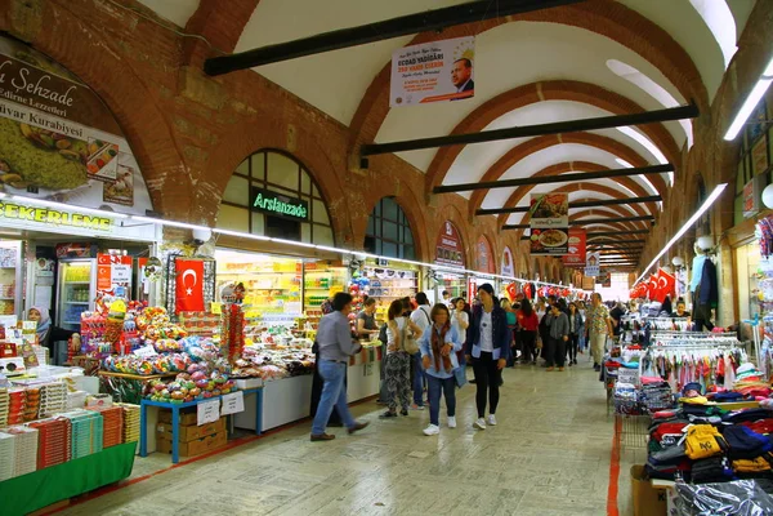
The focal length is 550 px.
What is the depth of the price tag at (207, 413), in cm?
544.9
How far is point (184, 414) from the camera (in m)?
5.391
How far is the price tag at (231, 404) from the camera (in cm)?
573.8
